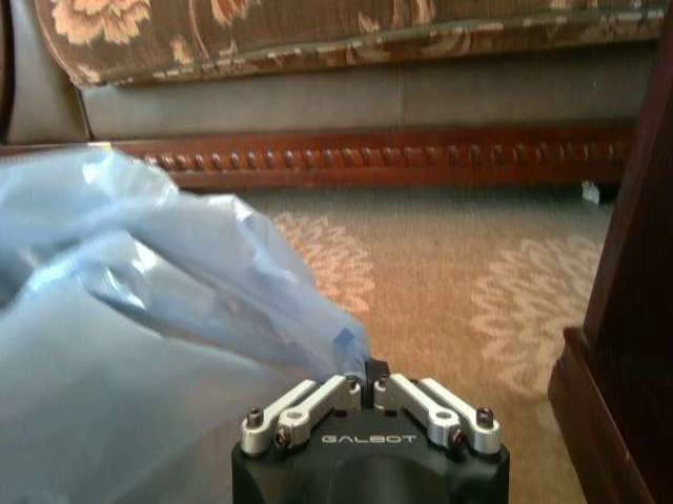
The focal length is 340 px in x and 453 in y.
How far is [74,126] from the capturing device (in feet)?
2.403

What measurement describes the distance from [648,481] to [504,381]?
17.1cm

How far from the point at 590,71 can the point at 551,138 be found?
93mm

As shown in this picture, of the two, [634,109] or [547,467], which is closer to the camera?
[547,467]

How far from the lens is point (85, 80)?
0.625m

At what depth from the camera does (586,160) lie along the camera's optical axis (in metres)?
0.609

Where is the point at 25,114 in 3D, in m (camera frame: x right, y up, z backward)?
(-0.679, 0.233, -0.736)

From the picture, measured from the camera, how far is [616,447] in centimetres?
27.5

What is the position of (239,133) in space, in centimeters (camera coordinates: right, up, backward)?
(-20.4, 19.1, -69.5)

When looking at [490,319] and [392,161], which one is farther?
[392,161]

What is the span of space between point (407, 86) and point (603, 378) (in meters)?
0.454

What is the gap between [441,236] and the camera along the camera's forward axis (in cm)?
67.7

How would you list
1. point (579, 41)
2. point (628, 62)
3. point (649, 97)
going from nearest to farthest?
point (649, 97) < point (579, 41) < point (628, 62)

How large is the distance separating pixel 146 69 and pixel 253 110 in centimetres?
18.8

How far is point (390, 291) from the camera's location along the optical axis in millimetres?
565

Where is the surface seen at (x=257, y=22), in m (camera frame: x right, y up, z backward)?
(-0.130, 0.279, -0.537)

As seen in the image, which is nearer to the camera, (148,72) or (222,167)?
(148,72)

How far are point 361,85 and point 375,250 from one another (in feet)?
0.759

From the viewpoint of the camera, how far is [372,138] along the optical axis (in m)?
0.651

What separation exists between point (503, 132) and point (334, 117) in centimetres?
31.0

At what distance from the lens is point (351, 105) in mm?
643

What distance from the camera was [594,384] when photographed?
12.17 inches

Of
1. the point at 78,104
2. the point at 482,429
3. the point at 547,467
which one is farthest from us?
the point at 78,104
